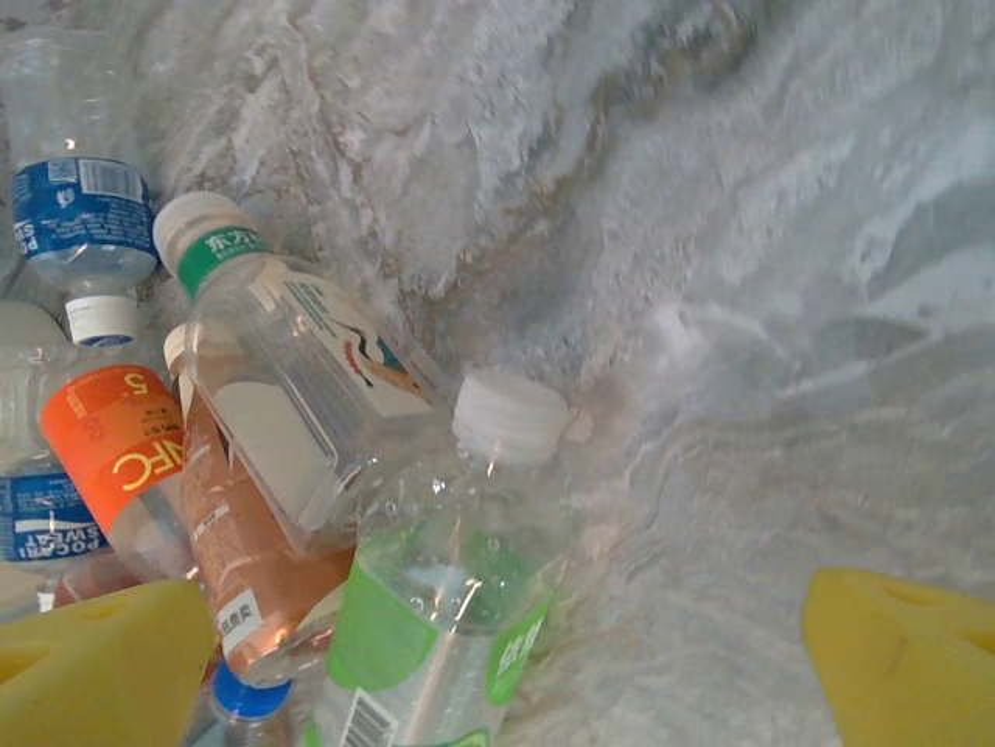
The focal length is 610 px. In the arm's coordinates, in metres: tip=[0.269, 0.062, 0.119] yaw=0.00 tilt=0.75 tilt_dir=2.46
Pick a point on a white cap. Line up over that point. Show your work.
White cap: pixel (509, 420)
Where the gripper would land: (712, 491)
Offset right in the image ≈ -0.043 m
Offset up in the image ≈ 0.023 m
Image right, in the arm's axes = (cos(yaw), sin(yaw)) = (cos(0.00), sin(0.00)) = (1.000, 0.000)
Image up, in the arm's axes = (-sin(yaw), cos(yaw)) = (0.000, 1.000)
Move = offset right * image right + offset up * image up = -0.043 * (1.000, 0.000) + 0.023 * (0.000, 1.000) = (-0.043, 0.023) m
Target = tip + move = (0.269, 0.062) + (-0.043, 0.023) = (0.226, 0.085) m
Length of the move = sqrt((-0.043)^2 + 0.023^2) = 0.049 m
Lined up to begin with (within 0.02 m)? 0.049 >= 0.02, so no
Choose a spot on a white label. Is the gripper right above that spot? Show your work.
White label: pixel (327, 310)
Where the gripper would land: (712, 491)
Offset right in the image ≈ -0.128 m
Offset up in the image ≈ 0.060 m
Image right, in the arm's axes = (cos(yaw), sin(yaw)) = (cos(0.00), sin(0.00)) = (1.000, 0.000)
Image up, in the arm's axes = (-sin(yaw), cos(yaw)) = (0.000, 1.000)
Move = offset right * image right + offset up * image up = -0.128 * (1.000, 0.000) + 0.060 * (0.000, 1.000) = (-0.128, 0.060) m
Target = tip + move = (0.269, 0.062) + (-0.128, 0.060) = (0.141, 0.122) m
Length of the move = sqrt((-0.128)^2 + 0.060^2) = 0.141 m
Lined up (within 0.02 m)? 0.141 >= 0.02, so no
